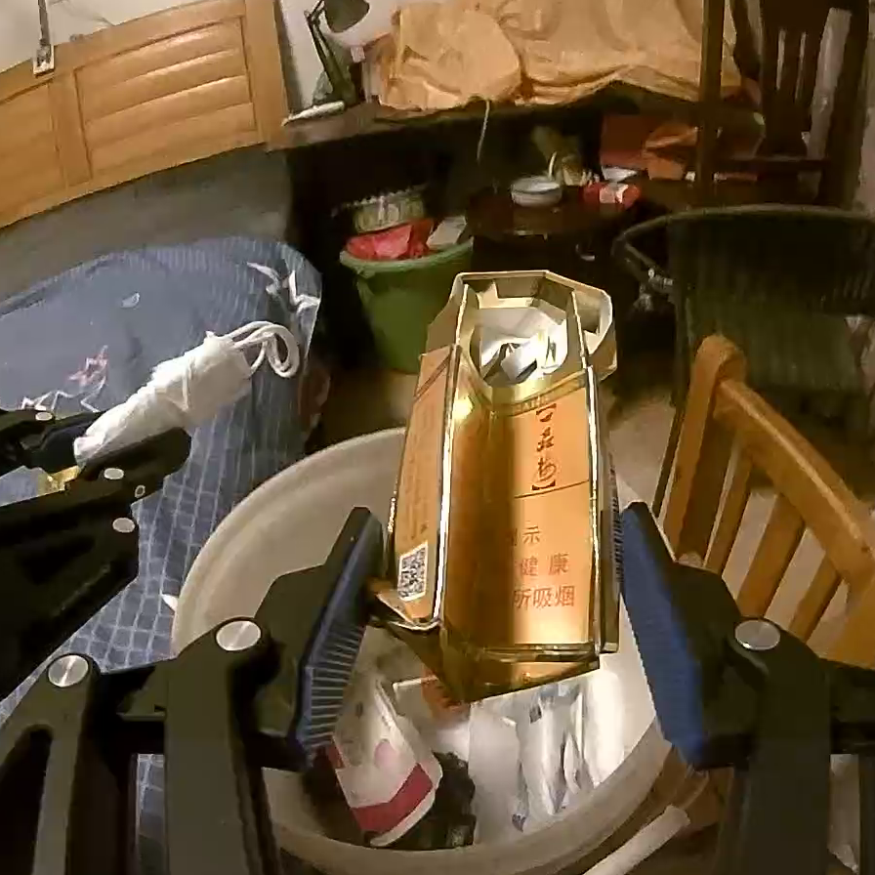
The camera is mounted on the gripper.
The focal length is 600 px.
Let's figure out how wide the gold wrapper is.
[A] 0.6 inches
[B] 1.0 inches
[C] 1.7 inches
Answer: [C] 1.7 inches
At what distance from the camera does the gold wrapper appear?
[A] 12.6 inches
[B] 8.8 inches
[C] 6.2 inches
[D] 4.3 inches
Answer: [D] 4.3 inches
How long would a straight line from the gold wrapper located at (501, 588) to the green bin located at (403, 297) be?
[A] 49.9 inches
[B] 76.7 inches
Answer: [A] 49.9 inches
